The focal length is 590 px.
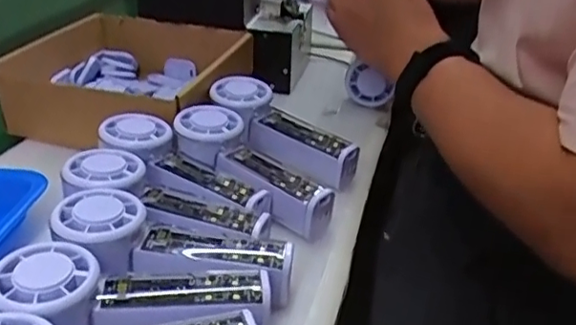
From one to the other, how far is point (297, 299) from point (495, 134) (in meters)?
0.260

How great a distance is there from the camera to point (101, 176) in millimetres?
415

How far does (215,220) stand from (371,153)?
237 millimetres

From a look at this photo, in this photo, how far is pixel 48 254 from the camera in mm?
339

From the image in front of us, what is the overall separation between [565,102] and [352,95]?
0.323 m

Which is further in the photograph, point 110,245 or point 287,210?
point 287,210

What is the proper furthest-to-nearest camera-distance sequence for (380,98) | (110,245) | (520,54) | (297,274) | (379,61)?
(379,61), (380,98), (520,54), (297,274), (110,245)

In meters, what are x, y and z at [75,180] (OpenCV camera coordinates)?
(-0.149, 0.012, 0.412)

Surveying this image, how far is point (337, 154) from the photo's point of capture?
20.03 inches

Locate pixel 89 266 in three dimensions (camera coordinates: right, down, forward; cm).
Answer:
(-11.3, 5.9, 33.6)

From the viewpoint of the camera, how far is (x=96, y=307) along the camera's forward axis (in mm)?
328

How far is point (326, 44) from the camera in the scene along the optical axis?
0.864m

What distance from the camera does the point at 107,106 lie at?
534 mm

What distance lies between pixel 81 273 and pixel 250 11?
1.577 feet

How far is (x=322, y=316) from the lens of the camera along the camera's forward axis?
38.5cm

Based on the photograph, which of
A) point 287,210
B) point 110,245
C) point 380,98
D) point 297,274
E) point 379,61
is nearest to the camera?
point 110,245

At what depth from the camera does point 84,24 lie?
684 mm

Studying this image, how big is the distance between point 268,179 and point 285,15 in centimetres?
33.4

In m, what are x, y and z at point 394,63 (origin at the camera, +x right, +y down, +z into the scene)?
(0.131, -0.122, 0.727)

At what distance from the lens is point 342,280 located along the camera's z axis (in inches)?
16.66

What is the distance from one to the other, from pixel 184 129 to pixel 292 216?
0.385ft

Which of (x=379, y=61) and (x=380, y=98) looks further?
(x=379, y=61)

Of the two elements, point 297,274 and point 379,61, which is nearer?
point 297,274
